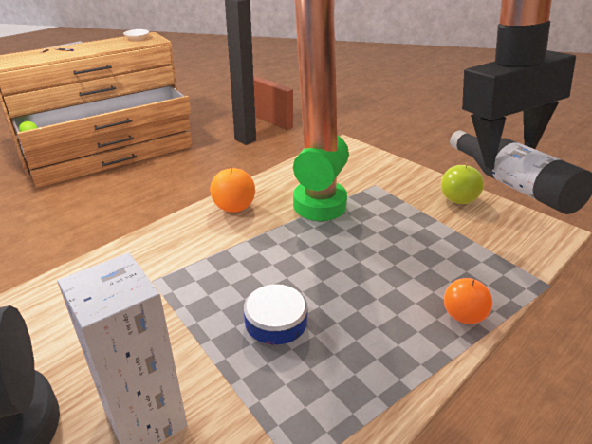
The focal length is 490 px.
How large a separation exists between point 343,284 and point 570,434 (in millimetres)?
861

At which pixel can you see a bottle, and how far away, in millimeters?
(533, 173), 651 millimeters

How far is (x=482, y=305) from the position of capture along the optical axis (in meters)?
0.636

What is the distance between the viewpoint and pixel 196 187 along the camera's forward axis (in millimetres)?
2132

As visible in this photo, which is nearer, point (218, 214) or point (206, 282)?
point (206, 282)

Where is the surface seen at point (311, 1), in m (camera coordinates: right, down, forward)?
(0.021, -0.307, 0.681)

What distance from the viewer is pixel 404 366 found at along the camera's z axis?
2.003 ft

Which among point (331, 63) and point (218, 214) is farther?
point (218, 214)

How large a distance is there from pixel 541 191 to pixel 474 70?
17.8 centimetres

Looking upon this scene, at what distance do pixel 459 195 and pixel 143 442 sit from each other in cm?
64.7

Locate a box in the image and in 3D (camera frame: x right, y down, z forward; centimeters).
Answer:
[126,351], at (-15.1, 11.5, 43.3)

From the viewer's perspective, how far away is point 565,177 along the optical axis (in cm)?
61.4

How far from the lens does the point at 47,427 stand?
0.512m

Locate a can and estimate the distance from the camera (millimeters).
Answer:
(275, 314), 633 millimeters

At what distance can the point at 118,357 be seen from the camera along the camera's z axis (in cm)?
43.0

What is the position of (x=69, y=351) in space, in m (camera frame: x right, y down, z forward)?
(-0.292, 0.167, 0.624)

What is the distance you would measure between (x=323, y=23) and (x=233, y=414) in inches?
21.01

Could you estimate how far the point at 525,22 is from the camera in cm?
59.9

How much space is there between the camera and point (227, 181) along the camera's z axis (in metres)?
0.843
